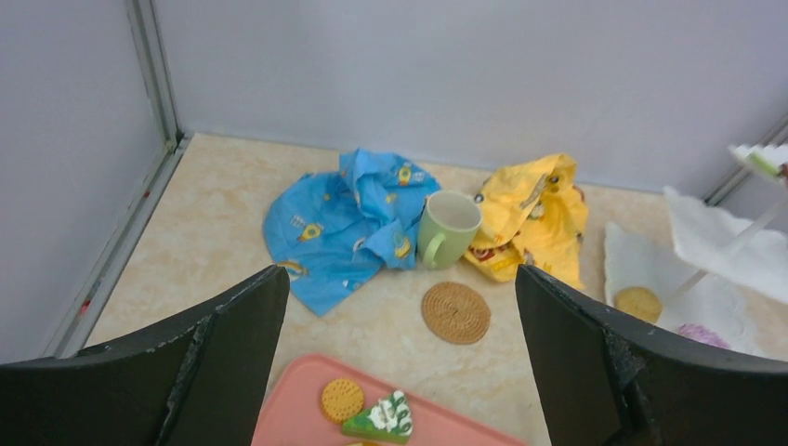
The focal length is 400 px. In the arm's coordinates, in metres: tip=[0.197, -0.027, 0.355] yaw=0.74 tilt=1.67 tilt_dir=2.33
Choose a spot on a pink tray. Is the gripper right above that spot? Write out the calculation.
Pink tray: pixel (294, 425)
Where the gripper would land: below the image
Error right in the image ≈ -0.045 m
Error up in the image ≈ 0.060 m
Image right, in the arm's axes = (cos(yaw), sin(yaw)) = (cos(0.74), sin(0.74)) = (0.738, 0.674)
Image up, in the arm's axes = (-sin(yaw), cos(yaw)) = (-0.674, 0.738)
Move = error right × image right + error up × image up = -0.045 × (0.738, 0.674) + 0.060 × (-0.674, 0.738) = (-0.074, 0.014) m
Goal = tip + move = (0.197, -0.027) + (-0.074, 0.014) = (0.123, -0.013) m
Distance to move = √((-0.074)² + 0.014²) = 0.075 m
Lined up (within 0.02 m)? 0.075 ≥ 0.02, so no
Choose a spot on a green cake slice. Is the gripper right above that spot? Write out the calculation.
Green cake slice: pixel (381, 423)
Where the gripper would land: below the image
Error right in the image ≈ 0.043 m
Error up in the image ≈ 0.057 m
Image right, in the arm's axes = (cos(yaw), sin(yaw)) = (cos(0.74), sin(0.74)) = (0.738, 0.674)
Image up, in the arm's axes = (-sin(yaw), cos(yaw)) = (-0.674, 0.738)
Move = error right × image right + error up × image up = 0.043 × (0.738, 0.674) + 0.057 × (-0.674, 0.738) = (-0.007, 0.071) m
Goal = tip + move = (0.197, -0.027) + (-0.007, 0.071) = (0.190, 0.044) m
Distance to move = √((-0.007)² + 0.071²) = 0.071 m
Lined up (within 0.02 m)? 0.071 ≥ 0.02, so no
